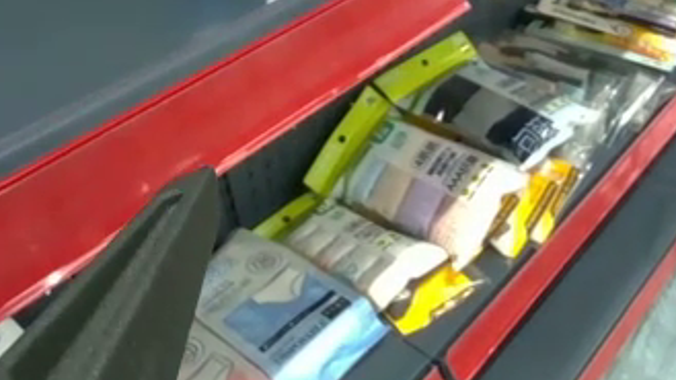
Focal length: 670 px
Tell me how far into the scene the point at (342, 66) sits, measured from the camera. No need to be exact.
about 337 mm

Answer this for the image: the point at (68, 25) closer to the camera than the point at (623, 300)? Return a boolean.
true

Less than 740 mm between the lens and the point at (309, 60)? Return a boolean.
true

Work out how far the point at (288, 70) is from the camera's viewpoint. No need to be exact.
about 318 mm

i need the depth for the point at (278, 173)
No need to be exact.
about 860 mm

